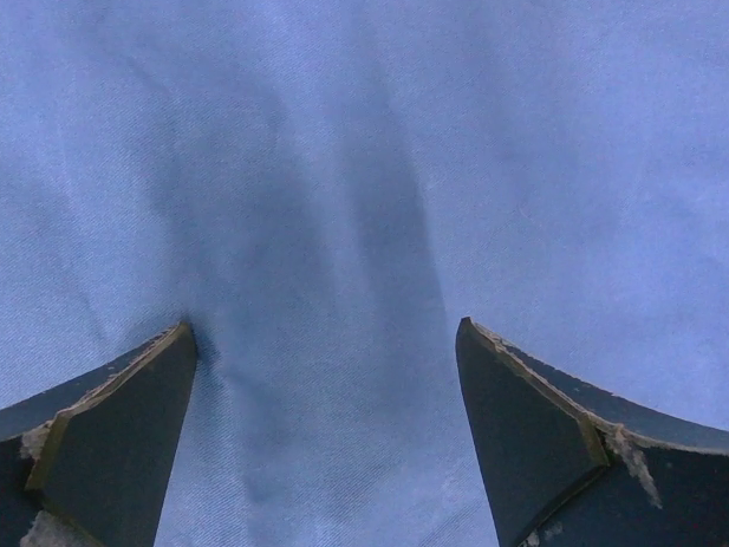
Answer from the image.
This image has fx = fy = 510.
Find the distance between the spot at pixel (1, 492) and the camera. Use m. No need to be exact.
0.06 m

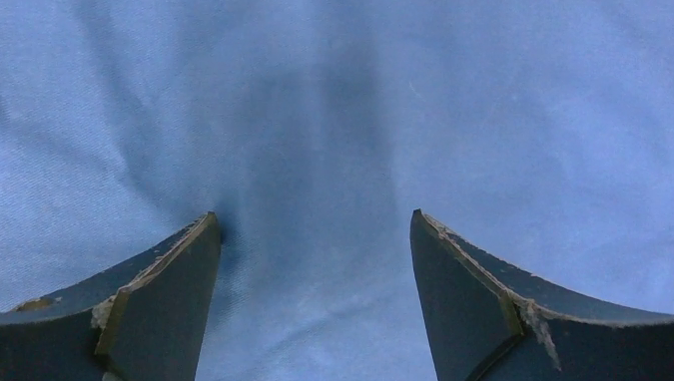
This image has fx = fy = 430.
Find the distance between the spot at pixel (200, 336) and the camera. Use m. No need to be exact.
0.12 m

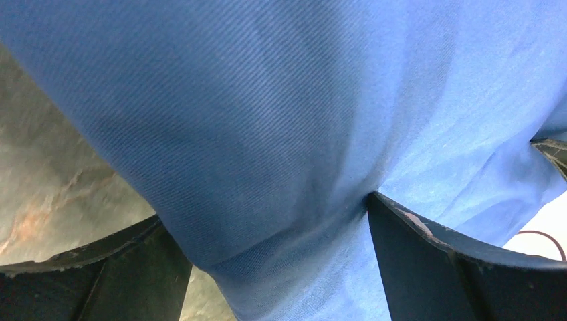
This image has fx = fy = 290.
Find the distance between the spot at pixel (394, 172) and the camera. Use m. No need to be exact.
0.16 m

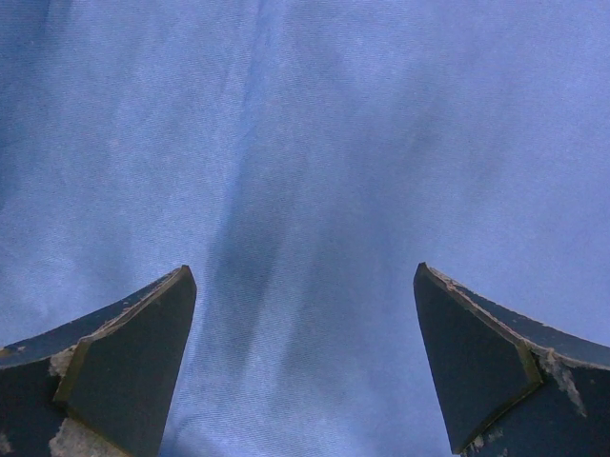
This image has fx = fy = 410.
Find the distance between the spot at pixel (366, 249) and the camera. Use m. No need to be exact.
0.19 m

